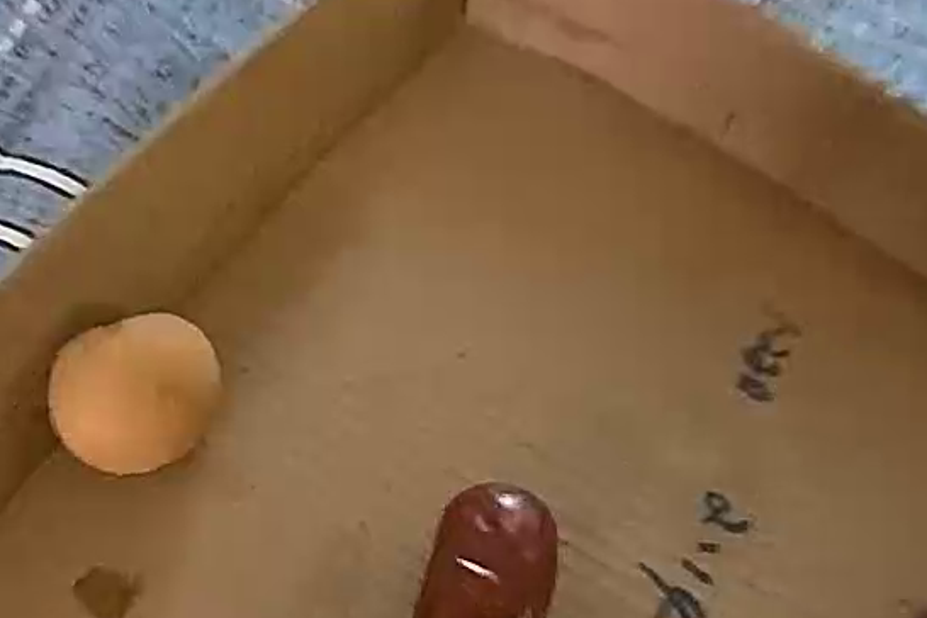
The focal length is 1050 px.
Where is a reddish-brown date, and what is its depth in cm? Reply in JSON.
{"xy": [484, 576], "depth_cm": 15.6}
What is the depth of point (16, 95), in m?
0.19
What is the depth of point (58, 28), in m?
0.20
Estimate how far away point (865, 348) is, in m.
0.21
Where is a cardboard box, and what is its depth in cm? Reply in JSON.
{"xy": [260, 174], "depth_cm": 19.1}
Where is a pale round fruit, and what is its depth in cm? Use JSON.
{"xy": [133, 394], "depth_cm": 15.8}
